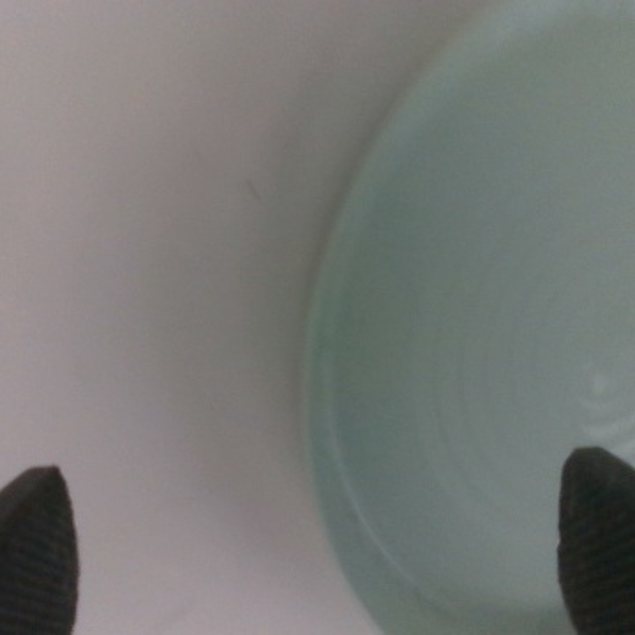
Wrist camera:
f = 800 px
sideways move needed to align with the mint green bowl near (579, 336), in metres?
0.07 metres right or so.
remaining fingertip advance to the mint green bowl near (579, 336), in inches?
Approx. 3 inches.
